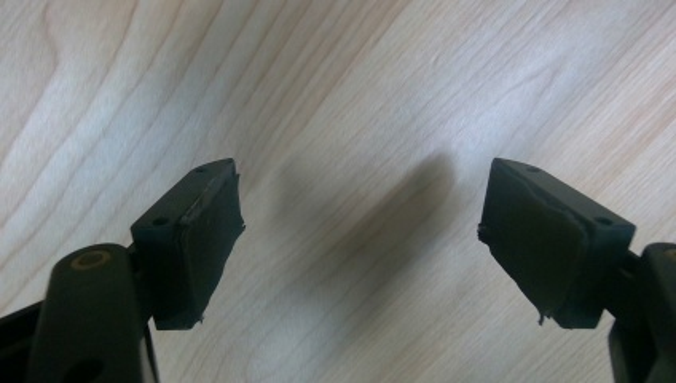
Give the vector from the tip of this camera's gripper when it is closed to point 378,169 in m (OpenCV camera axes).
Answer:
(0.004, -0.010, 0.010)

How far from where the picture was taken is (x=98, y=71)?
0.114 m

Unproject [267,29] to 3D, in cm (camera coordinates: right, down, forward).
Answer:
(-2.3, -5.3, 11.3)

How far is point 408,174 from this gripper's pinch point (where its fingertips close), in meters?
0.020

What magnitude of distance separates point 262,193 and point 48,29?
86 millimetres

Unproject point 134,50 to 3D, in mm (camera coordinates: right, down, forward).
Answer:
(-67, -47, 113)

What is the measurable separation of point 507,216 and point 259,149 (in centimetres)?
8.0

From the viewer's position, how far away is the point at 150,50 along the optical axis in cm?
11.3

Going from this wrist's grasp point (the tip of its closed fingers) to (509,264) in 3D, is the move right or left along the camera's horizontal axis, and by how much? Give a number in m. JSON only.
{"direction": "right", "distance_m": 0.034}

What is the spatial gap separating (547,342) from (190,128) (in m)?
0.154

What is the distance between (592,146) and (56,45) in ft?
0.606

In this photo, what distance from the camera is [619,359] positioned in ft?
0.209

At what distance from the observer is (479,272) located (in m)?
0.128

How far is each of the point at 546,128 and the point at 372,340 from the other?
0.099 metres

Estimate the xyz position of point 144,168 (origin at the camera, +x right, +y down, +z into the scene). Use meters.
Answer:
(-0.067, -0.008, 0.119)

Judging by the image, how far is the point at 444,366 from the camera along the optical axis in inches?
5.23

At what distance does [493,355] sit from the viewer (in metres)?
0.133

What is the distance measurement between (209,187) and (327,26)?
0.222 ft

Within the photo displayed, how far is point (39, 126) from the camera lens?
11.6 cm

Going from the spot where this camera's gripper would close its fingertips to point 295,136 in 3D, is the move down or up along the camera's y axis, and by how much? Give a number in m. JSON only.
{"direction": "up", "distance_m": 0.021}

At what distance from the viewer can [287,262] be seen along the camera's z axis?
12.5cm

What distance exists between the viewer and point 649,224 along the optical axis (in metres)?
0.126
